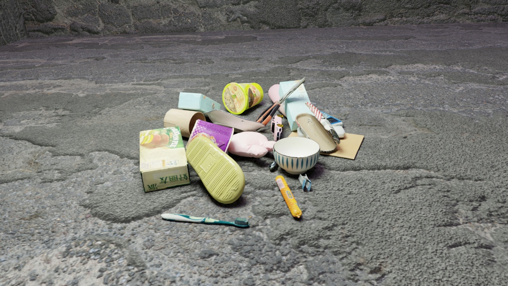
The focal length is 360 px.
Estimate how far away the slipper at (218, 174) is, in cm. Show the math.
Edge pixels: (196, 137), (237, 199)
Physical size across the line of sight ≈ 17.4 cm
Size in the image = √((237 - 196)² + (199 - 137)²) = 74 px
Distance = focal length · physical size / size in the image = 360 · 17.4 / 74 = 84.6 cm
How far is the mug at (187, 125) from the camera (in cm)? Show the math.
Edge pixels: (165, 115), (205, 120)
Physical size across the line of sight ≈ 12.9 cm
Size in the image = √((205 - 165)² + (120 - 115)²) = 40 px
Distance = focal length · physical size / size in the image = 360 · 12.9 / 40 = 116.1 cm
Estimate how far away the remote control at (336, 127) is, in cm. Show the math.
Edge pixels: (296, 130), (344, 131)
Physical size across the line of sight ≈ 14.1 cm
Size in the image = √((344 - 296)² + (131 - 130)²) = 48 px
Distance = focal length · physical size / size in the image = 360 · 14.1 / 48 = 105.8 cm
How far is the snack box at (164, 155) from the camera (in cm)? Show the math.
Edge pixels: (156, 128), (167, 188)
Physical size across the line of sight ≈ 15.9 cm
Size in the image = √((167 - 156)² + (188 - 128)²) = 61 px
Distance = focal length · physical size / size in the image = 360 · 15.9 / 61 = 93.8 cm
